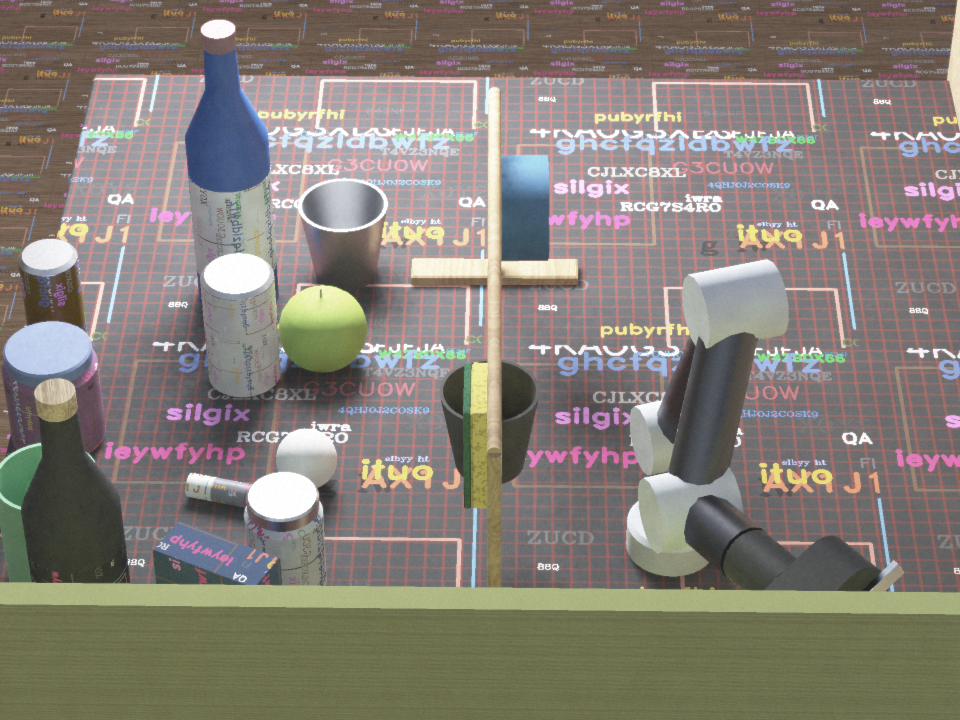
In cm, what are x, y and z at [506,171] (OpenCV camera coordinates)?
(2.4, -16.8, 234.9)

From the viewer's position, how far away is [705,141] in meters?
2.722

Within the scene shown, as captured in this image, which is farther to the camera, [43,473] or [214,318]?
[214,318]

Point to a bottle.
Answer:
[228,162]

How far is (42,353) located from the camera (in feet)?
7.540

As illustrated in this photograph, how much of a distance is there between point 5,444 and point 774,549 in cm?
181.5

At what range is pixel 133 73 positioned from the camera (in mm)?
4178

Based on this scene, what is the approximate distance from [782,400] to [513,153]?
1.504 feet

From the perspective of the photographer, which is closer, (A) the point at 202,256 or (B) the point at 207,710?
(B) the point at 207,710

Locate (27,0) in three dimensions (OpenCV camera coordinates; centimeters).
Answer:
(-74.5, -59.1, 434.5)

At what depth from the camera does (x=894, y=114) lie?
275.9 cm

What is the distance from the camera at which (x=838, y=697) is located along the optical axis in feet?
5.736

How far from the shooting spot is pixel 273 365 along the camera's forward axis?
2.403 m

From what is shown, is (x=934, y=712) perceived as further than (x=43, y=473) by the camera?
No

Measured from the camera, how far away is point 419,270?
253.8 centimetres

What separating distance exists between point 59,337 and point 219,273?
6.04 inches

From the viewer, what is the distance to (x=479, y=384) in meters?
2.125

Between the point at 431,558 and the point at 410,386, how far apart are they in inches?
8.96
